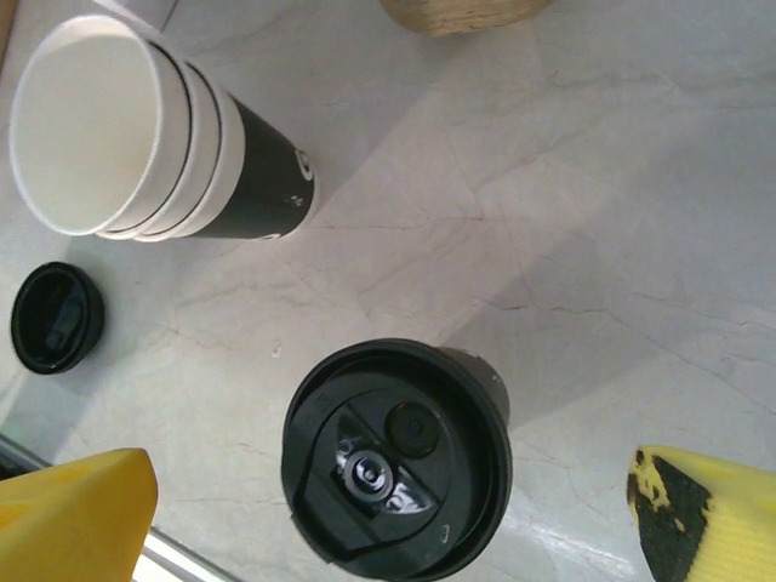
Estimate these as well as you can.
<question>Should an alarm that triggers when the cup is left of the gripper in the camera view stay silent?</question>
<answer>no</answer>
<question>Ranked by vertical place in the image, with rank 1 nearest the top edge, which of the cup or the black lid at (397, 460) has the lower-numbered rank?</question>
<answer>the cup</answer>
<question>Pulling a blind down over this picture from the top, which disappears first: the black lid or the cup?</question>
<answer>the cup</answer>
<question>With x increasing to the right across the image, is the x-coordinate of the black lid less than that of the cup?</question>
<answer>no</answer>
